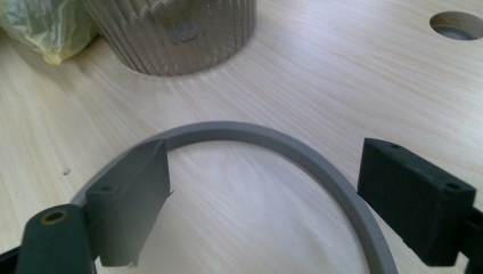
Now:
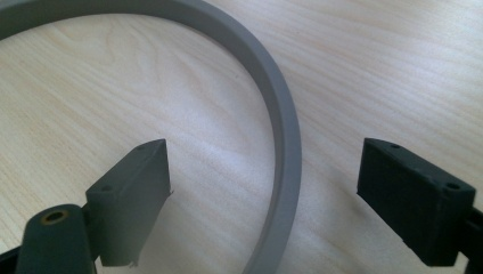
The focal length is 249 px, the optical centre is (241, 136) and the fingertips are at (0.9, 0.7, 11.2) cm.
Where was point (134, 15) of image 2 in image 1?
[244, 144]
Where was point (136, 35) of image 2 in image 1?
[247, 166]
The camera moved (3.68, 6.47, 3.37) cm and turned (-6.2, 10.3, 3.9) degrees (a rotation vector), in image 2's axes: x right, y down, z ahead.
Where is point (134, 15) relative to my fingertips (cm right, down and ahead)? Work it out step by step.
In image 1: (244, 144)
Lens distortion: small
Without the rotation = (244, 144) rotated by (6.2, -10.3, -3.9) degrees = (198, 118)
Parallax in y = 118 - 15 = 103 px
Pixels from centre = 118 - 136 = -18 px
Depth = (focal length * move down - pixels from centre * move ahead) / parallax = (249 * 6.47 - (-18) * 3.37) / 103 = (1611.03 - (-60.66)) / 103 = 1671.69 / 103 = 16.2 cm
Right of the camera = (x - centre x) * depth / focal length = (134 - 241) * 16.2 / 249 = -7.0 cm
Down from the camera = (y - centre y) * depth / focal length = (15 - 136) * 16.2 / 249 = -7.9 cm
From the fingertips = (right, down, depth) - fingertips = (-7.0, -7.9, 16.2) - (0.9, 0.7, 11.2) = (-7.9, -8.6, 5.0) cm
Would closing now pinch that exact spot? no
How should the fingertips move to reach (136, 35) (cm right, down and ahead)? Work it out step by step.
In image 1: (247, 166)
Lens distortion: small
Without the rotation = (247, 166) rotated by (6.2, -10.3, -3.9) degrees = (203, 140)
Parallax in y = 140 - 35 = 105 px
Pixels from centre = 140 - 136 = 4 px
Depth = (focal length * move down - pixels from centre * move ahead) / parallax = (249 * 6.47 - 4 * 3.37) / 105 = (1611.03 - 13.48) / 105 = 1597.55 / 105 = 15.2 cm
Right of the camera = (x - centre x) * depth / focal length = (136 - 241) * 15.2 / 249 = -6.4 cm
Down from the camera = (y - centre y) * depth / focal length = (35 - 136) * 15.2 / 249 = -6.2 cm
From the fingertips = (right, down, depth) - fingertips = (-6.4, -6.2, 15.2) - (0.9, 0.7, 11.2) = (-7.3, -6.9, 4.0) cm
Would closing now pinch that exact spot? no
